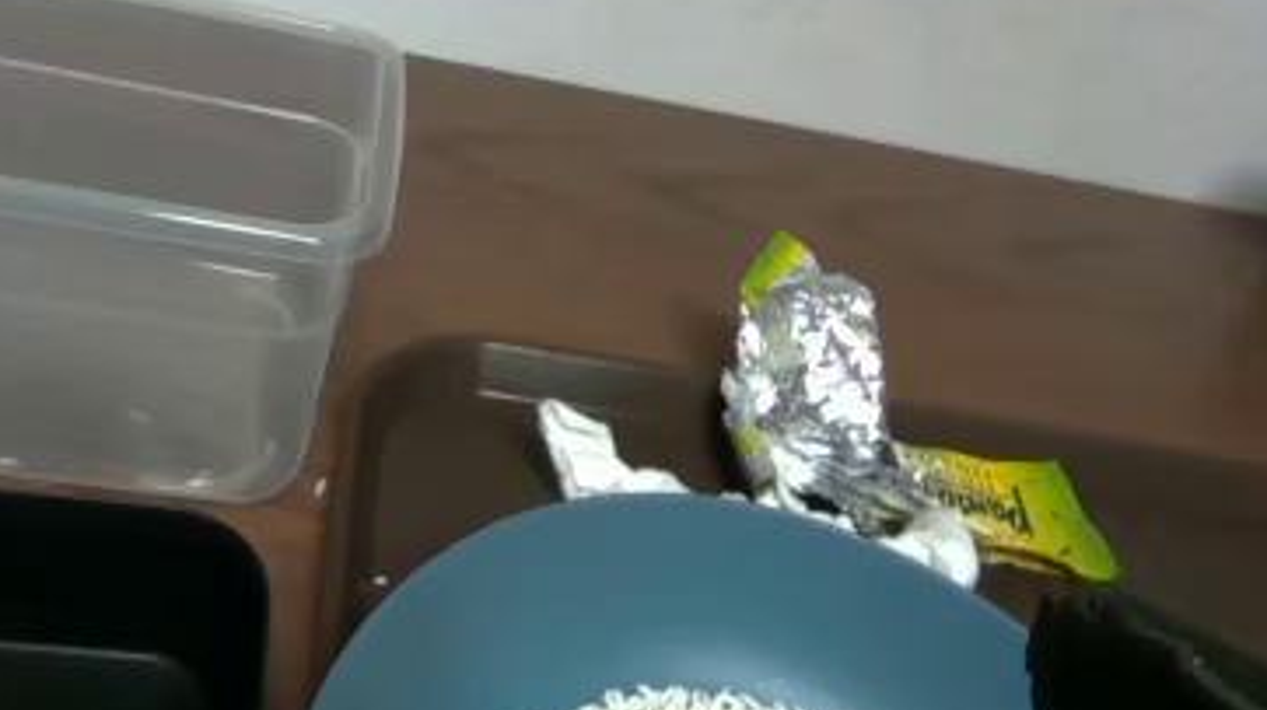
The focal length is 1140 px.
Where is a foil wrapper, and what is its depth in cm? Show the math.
Pixel: (810, 421)
Endpoints: (729, 415), (883, 369)
Size in pixels = √((883 - 729)² + (415 - 369)²) = 161 px
Physical size ≈ 5.3 cm
Depth = focal length × physical size / size in pixels = 1140 × 5.3 / 161 = 37.5 cm
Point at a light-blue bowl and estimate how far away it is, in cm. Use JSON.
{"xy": [659, 589], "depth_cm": 28.9}
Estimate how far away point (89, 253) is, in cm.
26.6
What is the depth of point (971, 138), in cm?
66.3
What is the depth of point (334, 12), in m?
0.60
